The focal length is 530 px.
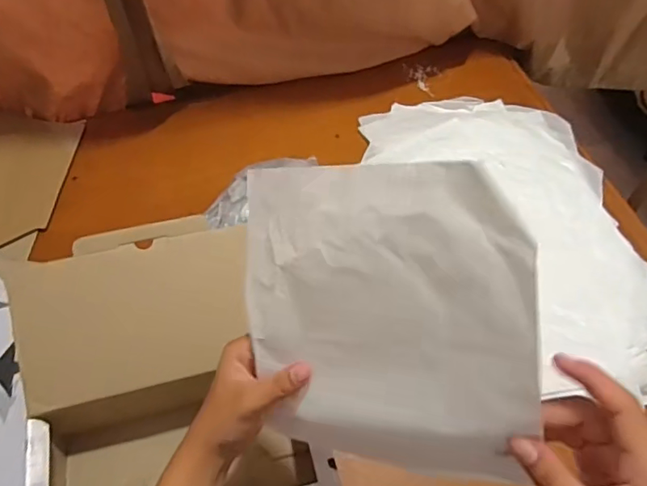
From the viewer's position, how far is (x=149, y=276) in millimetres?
550

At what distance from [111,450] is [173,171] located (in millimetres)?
380

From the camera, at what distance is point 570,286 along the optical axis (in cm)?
70.7

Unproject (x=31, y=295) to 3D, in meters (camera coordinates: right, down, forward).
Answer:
(-0.294, 0.053, 0.529)

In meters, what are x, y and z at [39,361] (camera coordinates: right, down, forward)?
(-0.284, 0.118, 0.523)

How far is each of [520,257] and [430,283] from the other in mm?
55

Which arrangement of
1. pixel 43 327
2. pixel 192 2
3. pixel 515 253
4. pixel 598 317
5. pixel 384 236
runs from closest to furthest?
pixel 515 253 → pixel 384 236 → pixel 43 327 → pixel 598 317 → pixel 192 2

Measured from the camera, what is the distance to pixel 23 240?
0.75m

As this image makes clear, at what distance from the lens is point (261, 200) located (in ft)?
1.25

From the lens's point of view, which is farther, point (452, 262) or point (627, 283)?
point (627, 283)

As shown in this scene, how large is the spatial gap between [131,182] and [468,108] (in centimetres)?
54.3

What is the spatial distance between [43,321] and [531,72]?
37.28 inches

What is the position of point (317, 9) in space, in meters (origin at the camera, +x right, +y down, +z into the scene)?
(-0.009, -0.356, 0.808)

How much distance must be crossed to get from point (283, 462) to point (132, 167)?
1.503 ft

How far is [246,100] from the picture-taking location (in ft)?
2.93

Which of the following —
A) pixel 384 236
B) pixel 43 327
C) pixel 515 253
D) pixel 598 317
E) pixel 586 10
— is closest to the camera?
pixel 515 253

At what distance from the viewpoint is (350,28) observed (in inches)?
33.76

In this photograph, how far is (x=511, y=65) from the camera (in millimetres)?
953

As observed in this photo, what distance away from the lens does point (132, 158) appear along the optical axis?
0.78 meters

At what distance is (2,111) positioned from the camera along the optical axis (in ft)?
2.79

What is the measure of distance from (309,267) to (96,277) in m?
0.29

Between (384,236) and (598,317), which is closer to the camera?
(384,236)

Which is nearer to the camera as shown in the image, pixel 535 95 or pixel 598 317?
pixel 598 317
